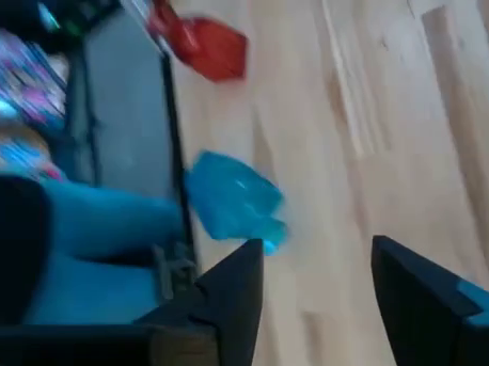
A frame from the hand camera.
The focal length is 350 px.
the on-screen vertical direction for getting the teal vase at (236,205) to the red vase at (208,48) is up
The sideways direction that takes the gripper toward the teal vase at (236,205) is left.
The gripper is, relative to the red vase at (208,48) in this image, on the right.
